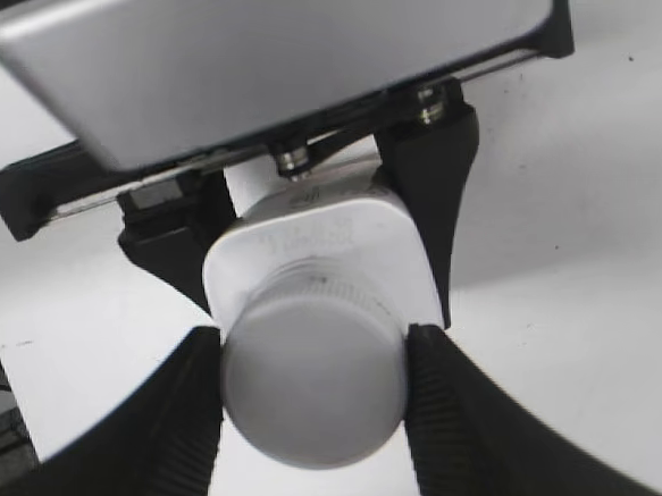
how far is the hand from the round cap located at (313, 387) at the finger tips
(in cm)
1 centimetre.

